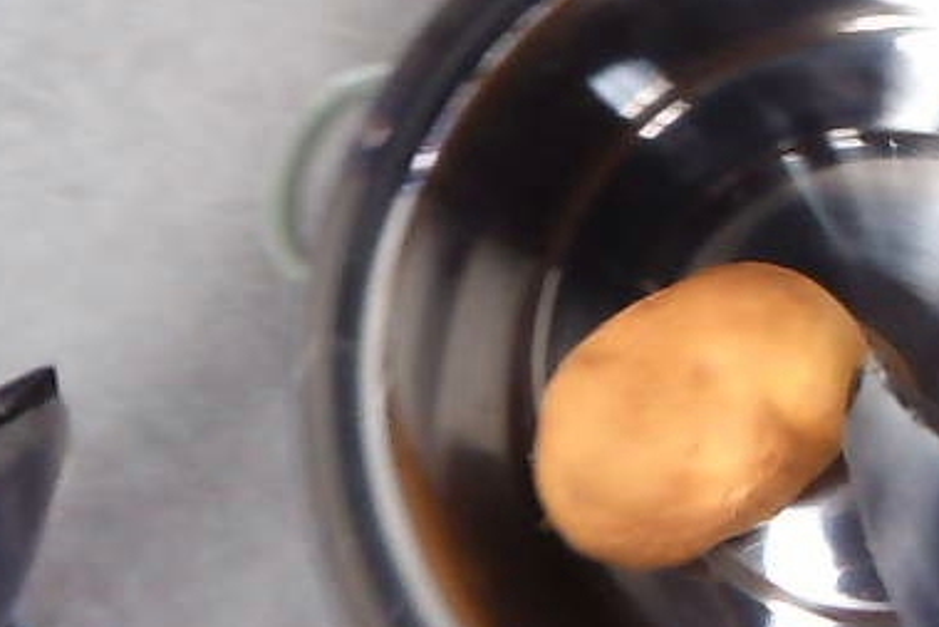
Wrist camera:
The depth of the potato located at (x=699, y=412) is 10.1 inches.
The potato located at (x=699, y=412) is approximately 2.3 inches in width.
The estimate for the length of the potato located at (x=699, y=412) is 3.5 inches.
